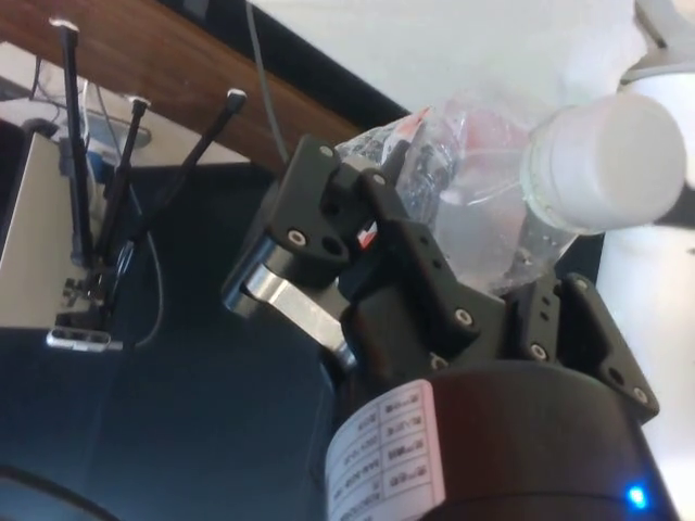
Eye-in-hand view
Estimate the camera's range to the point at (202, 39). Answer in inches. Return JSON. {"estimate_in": 34.8}
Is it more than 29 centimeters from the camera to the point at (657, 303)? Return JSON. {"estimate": true}
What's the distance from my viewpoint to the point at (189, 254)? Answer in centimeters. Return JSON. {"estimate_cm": 163.0}
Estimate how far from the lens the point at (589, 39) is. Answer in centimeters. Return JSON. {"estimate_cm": 60.4}
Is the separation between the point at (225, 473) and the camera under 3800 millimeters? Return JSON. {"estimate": true}
